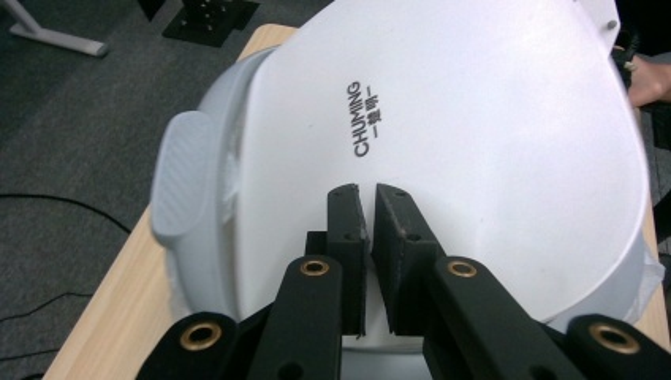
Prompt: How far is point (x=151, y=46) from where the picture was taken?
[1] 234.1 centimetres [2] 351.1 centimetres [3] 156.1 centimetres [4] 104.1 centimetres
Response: 3

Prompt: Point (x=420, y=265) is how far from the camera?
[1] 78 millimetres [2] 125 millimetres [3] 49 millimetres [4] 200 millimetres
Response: 1

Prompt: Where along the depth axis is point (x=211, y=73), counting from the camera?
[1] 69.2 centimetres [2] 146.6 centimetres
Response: 2

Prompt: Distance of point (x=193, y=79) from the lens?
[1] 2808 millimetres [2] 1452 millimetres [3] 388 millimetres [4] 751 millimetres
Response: 2

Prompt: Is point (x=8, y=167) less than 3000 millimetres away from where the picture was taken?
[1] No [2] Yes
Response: 2

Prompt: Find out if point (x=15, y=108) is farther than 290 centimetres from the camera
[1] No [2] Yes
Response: 1

